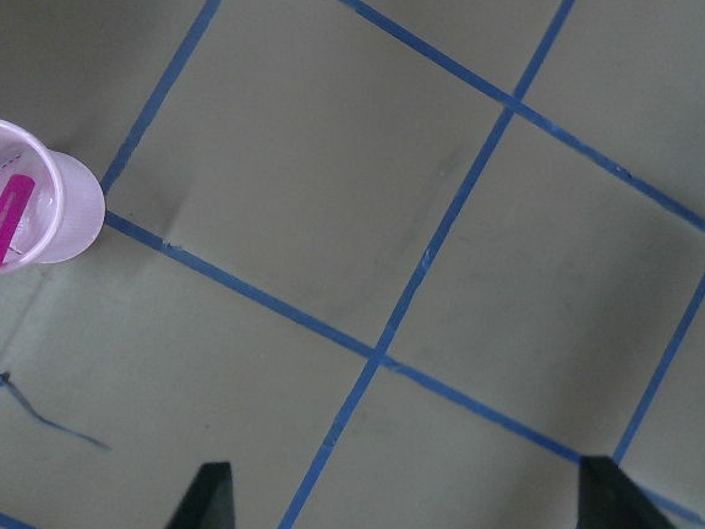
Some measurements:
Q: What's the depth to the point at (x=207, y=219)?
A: 44.2cm.
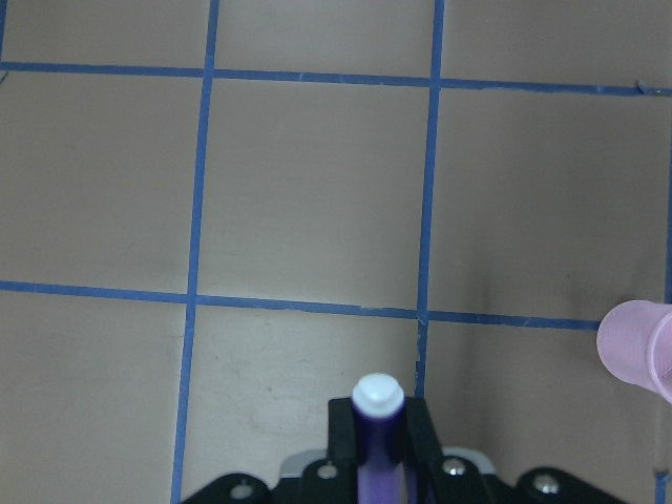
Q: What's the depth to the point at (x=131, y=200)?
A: 51.9cm.
